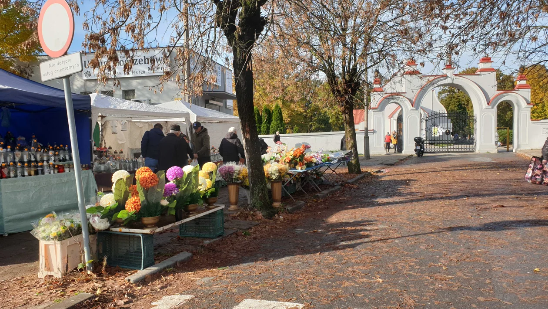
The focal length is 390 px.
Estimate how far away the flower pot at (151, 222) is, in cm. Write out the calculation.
Endpoints: (141, 219), (159, 219)
Actual span: about 21.1 cm
Span in the image = 159 - 141 = 18 px
Depth = focal length * actual span / span in the image = 390 * 21.1 / 18 = 457.2 cm
